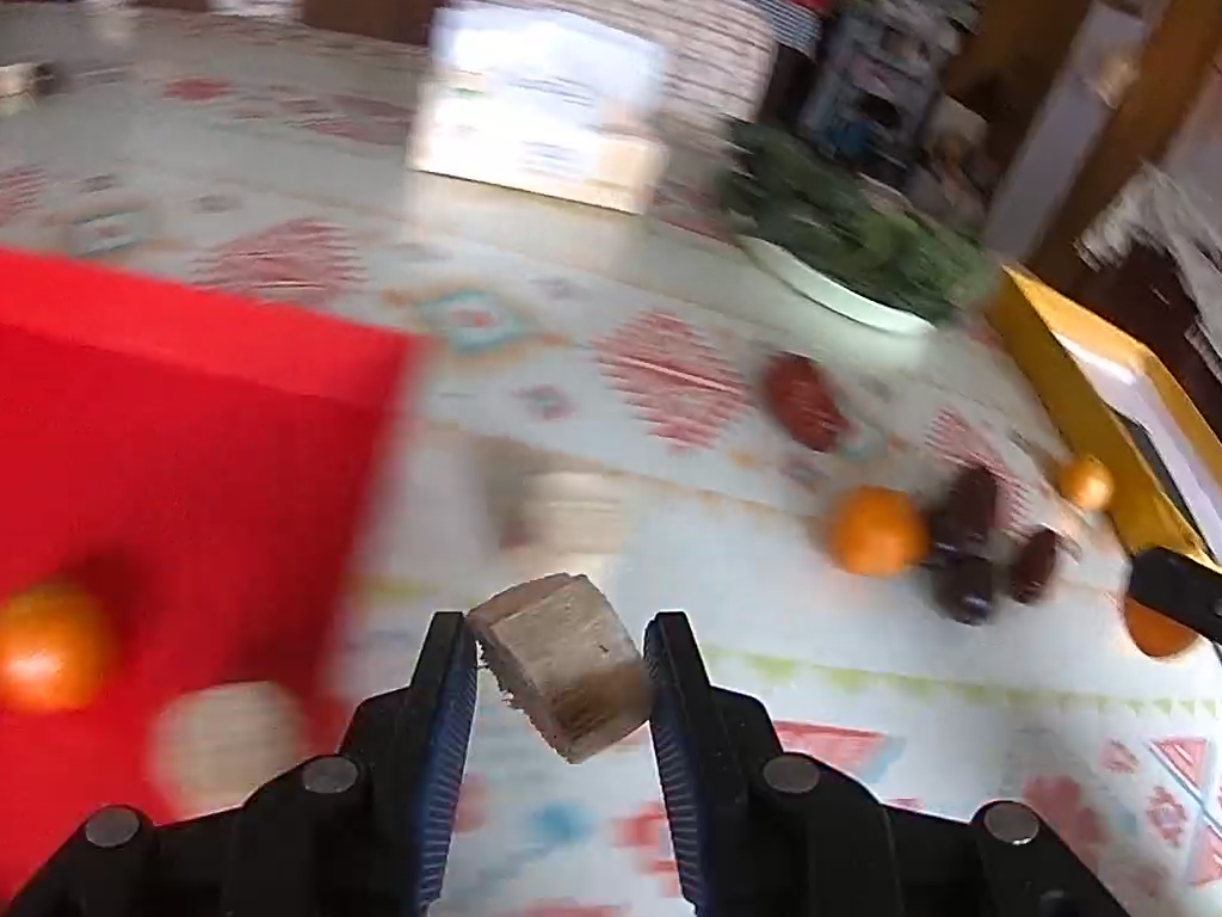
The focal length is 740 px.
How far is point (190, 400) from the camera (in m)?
0.231
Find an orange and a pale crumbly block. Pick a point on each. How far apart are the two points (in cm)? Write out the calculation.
Orange: at (42, 647), depth: about 13.1 cm
Pale crumbly block: at (560, 652), depth: about 10.4 cm
Difference in the image plane: about 11.9 cm
Depth difference = 13.1 - 10.4 = 2.7 cm
Distance = sqrt(difference in the image plane^2 + depth difference^2) = sqrt(11.9^2 + 2.7^2) = 12.2 cm
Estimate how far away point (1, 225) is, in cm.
27.4
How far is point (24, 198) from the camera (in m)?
0.292
